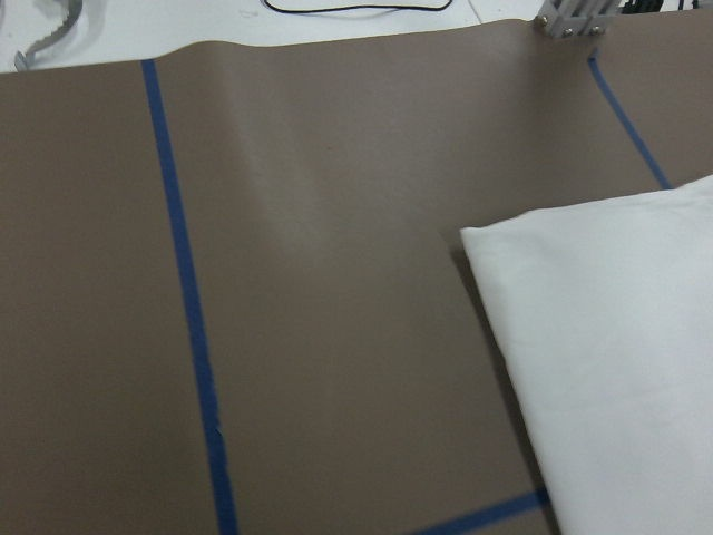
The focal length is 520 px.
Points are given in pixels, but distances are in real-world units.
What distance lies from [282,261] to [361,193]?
83 mm

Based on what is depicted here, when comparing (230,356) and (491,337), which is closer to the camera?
(230,356)

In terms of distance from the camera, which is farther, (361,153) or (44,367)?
(361,153)

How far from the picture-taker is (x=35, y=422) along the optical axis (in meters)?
0.285

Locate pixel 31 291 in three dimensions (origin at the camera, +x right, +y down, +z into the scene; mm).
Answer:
(-200, 13, 318)

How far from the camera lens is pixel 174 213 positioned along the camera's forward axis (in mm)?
356

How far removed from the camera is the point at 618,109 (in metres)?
0.476

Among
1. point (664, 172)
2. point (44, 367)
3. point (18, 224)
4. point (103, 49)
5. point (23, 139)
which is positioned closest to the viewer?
point (44, 367)

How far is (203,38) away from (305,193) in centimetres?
30.8

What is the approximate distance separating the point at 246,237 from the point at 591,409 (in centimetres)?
25.6

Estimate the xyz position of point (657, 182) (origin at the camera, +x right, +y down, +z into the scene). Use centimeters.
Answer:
(25.8, -7.6, 44.3)

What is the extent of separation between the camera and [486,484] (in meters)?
0.308

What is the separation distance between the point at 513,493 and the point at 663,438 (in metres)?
0.113

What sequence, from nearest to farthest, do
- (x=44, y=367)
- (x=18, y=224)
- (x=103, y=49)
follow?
(x=44, y=367)
(x=18, y=224)
(x=103, y=49)

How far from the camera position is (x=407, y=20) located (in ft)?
2.119

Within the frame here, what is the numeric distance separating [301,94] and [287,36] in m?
0.218

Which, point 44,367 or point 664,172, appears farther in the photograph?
point 664,172

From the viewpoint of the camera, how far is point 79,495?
27.3 cm

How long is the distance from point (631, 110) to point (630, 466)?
32.2 centimetres

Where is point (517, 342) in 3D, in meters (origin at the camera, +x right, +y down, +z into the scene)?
(0.109, 0.049, 0.352)

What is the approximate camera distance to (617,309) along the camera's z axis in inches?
14.88

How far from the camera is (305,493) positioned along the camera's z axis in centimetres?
29.1

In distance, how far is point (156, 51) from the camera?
21.76 inches
